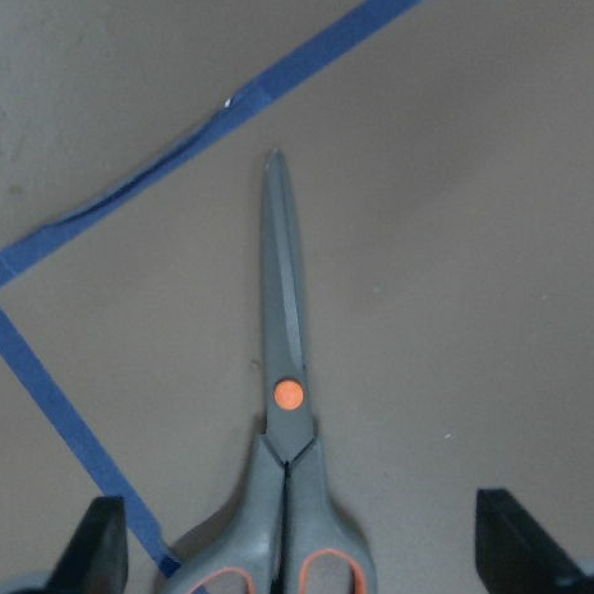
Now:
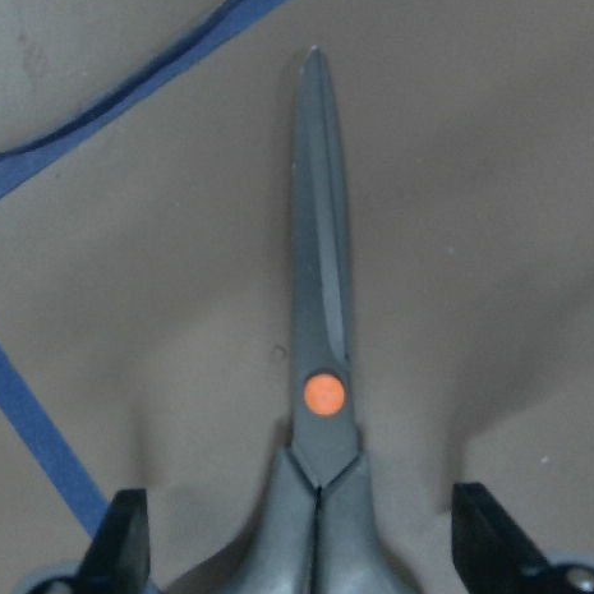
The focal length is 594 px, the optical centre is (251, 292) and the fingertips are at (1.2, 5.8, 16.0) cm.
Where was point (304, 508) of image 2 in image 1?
[276, 477]
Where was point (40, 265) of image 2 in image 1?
[74, 306]
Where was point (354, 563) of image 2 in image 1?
[313, 516]
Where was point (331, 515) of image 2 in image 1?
[296, 481]
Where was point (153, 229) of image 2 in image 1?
[158, 279]
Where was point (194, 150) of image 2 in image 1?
[189, 221]
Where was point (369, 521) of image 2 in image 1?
[324, 485]
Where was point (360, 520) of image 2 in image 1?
[317, 484]
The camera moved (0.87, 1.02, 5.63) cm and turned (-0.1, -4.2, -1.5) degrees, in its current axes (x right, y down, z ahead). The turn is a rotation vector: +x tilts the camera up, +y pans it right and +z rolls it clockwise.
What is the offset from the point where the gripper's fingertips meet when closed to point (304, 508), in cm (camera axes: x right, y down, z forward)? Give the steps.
Same point in image 1: (276, 477)
Lens distortion: small
With the camera's turn undone = (276, 477) rotated by (0.1, 4.2, 1.5) degrees = (315, 478)
Disparity in y = 478 - 508 = -30 px
Pixels from centre = 478 - 292 = 186 px
Depth = (focal length * move down - pixels from centre * move ahead) / disparity = (594 * 1.02 - 186 * 5.63) / (-30) = (605.88 - 1047.18) / (-30) = -441.3 / (-30) = 14.7 cm
Right of the camera = (x - centre x) * depth / focal length = (304 - 251) * 14.7 / 594 = 1.3 cm
Down from the camera = (y - centre y) * depth / focal length = (508 - 292) * 14.7 / 594 = 5.3 cm
Offset = (right, down, depth) - fingertips = (1.3, 5.3, 14.7) - (1.2, 5.8, 16.0) = (0.1, -0.5, -1.3) cm
Between the fingers? yes
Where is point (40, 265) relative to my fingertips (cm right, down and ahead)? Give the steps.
Same point in image 1: (74, 306)
Lens distortion: small
With the camera's turn undone = (74, 306) rotated by (0.1, 4.2, 1.5) degrees = (120, 301)
Disparity in x = 120 - 40 = 80 px
Pixels from centre = 120 - 251 = -131 px
Depth = (focal length * move right - pixels from centre * move ahead) / disparity = (594 * 0.87 - (-131) * 5.63) / 80 = (516.78 - (-737.53)) / 80 = 1254.31 / 80 = 15.7 cm
Right of the camera = (x - centre x) * depth / focal length = (40 - 251) * 15.7 / 594 = -5.6 cm
Down from the camera = (y - centre y) * depth / focal length = (265 - 292) * 15.7 / 594 = -0.7 cm
Offset = (right, down, depth) - fingertips = (-5.6, -0.7, 15.7) - (1.2, 5.8, 16.0) = (-6.8, -6.5, -0.3) cm
Between the fingers? no
